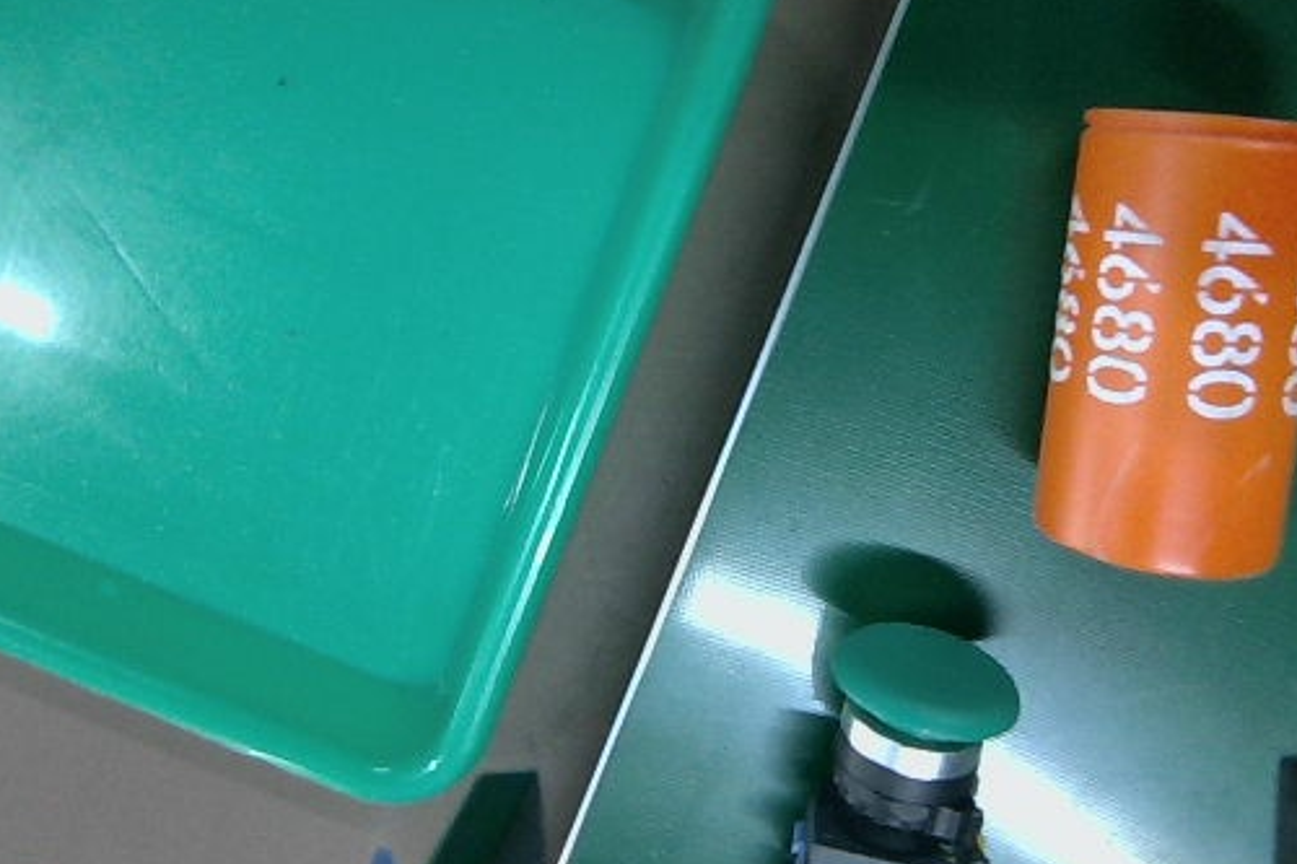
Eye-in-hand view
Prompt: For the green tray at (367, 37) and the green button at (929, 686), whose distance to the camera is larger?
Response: green tray

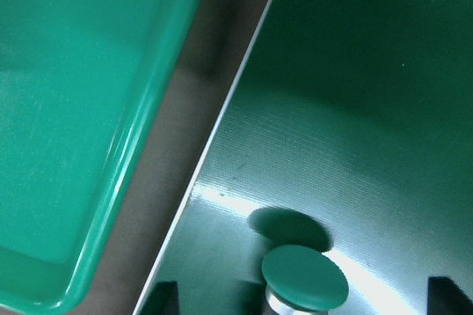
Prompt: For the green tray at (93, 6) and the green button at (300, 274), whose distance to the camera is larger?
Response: green tray

